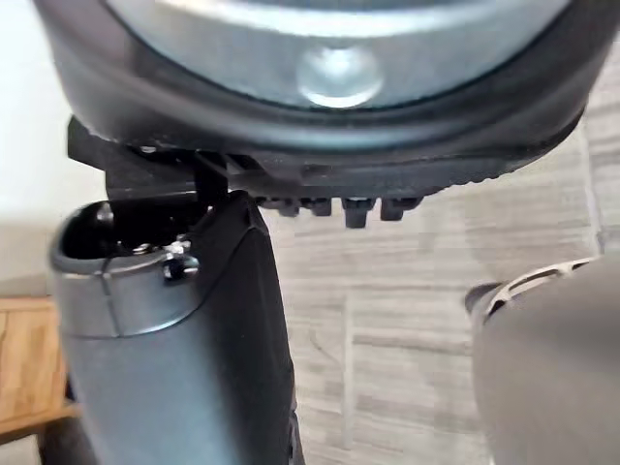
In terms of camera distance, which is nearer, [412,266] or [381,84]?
[381,84]

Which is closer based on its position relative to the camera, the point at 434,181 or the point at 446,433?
the point at 434,181

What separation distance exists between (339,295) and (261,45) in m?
0.69

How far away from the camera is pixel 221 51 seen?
0.04 m

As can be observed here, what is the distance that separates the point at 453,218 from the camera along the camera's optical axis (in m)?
0.57

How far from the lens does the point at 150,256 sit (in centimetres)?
5.0

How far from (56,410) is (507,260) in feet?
3.98

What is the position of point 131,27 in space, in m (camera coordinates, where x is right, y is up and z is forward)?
(-0.026, 0.030, 0.041)

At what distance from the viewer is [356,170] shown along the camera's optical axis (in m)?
0.07

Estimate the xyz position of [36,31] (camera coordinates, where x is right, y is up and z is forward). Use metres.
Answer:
(-0.868, 0.637, 0.860)

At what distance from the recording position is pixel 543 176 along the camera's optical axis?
0.51 metres

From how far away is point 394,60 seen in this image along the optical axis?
0.04m

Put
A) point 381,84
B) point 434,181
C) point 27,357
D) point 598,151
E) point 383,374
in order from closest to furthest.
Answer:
1. point 381,84
2. point 434,181
3. point 598,151
4. point 383,374
5. point 27,357

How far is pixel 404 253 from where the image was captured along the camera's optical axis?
2.038 ft

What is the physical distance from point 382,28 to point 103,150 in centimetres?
5.6

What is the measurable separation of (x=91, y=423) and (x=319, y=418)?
808 mm

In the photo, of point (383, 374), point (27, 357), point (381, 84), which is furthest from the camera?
point (27, 357)

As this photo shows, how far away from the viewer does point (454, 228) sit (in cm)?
57.1

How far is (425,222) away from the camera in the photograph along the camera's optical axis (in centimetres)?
59.7

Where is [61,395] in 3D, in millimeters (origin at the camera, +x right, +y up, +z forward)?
(-769, -478, 861)

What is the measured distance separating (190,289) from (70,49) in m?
0.04

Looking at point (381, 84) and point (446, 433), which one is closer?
point (381, 84)

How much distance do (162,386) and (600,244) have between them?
0.65 meters
